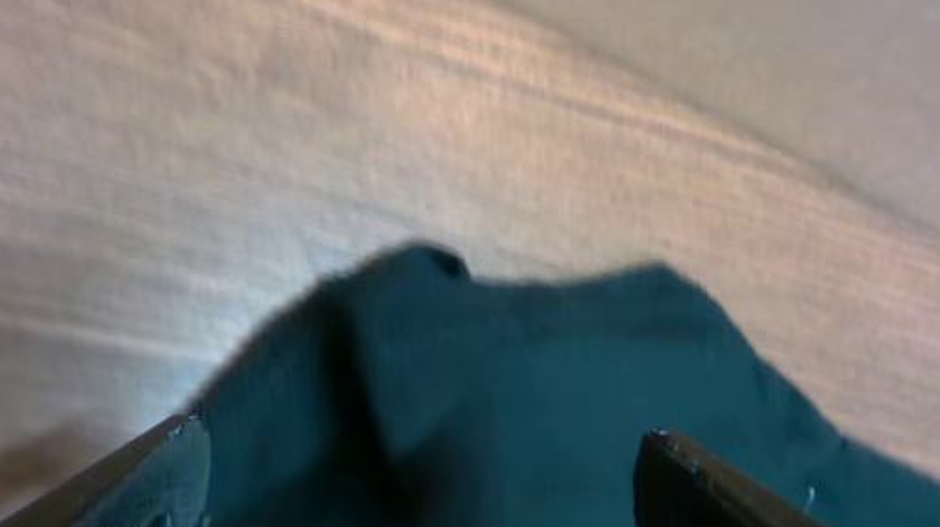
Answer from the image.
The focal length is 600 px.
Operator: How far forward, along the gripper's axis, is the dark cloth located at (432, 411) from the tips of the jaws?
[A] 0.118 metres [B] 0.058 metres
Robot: B
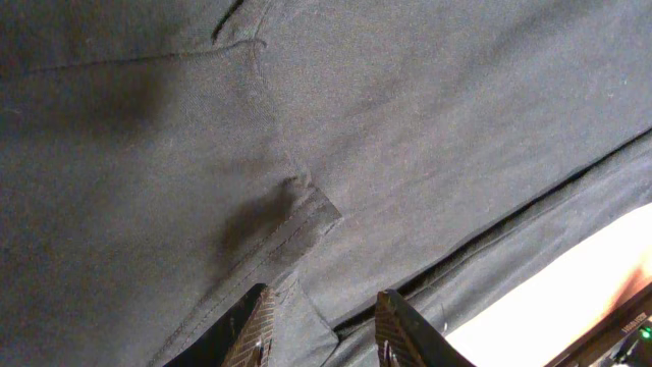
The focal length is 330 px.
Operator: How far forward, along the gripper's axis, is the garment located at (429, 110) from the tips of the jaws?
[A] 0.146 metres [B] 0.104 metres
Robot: B
